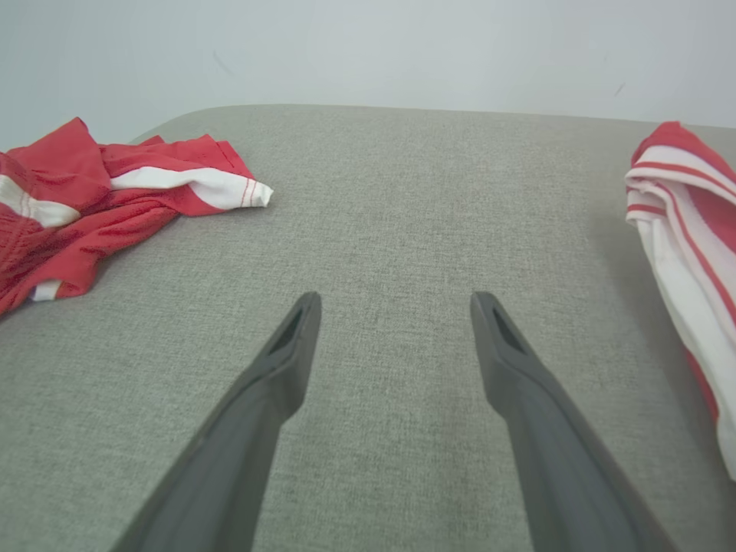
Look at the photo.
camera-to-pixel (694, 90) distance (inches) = 19.0
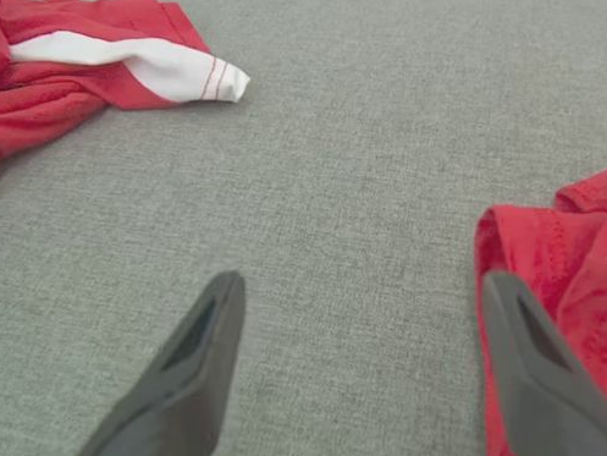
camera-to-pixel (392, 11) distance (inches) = 13.6
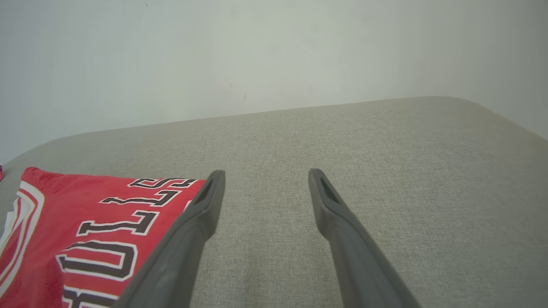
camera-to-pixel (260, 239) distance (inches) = 7.3
